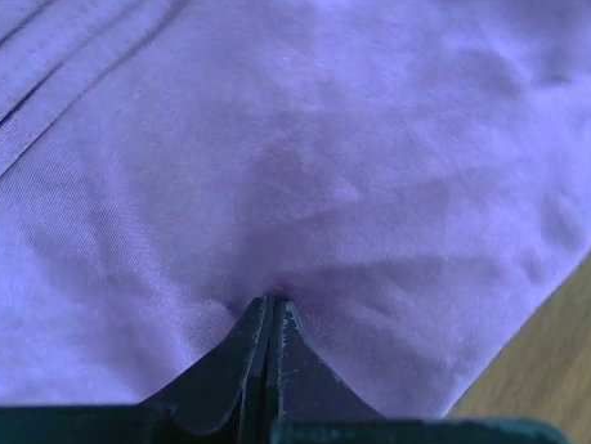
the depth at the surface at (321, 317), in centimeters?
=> It's roughly 14.9 cm from the lens.
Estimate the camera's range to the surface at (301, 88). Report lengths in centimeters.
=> Roughly 13.3 cm from the viewpoint.
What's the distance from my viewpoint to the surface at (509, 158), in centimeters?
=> Roughly 13.9 cm from the viewpoint.
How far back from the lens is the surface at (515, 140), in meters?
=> Maybe 0.137 m.
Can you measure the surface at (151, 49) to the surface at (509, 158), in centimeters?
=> Close to 10.1 cm.
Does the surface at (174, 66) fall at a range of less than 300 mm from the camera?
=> Yes
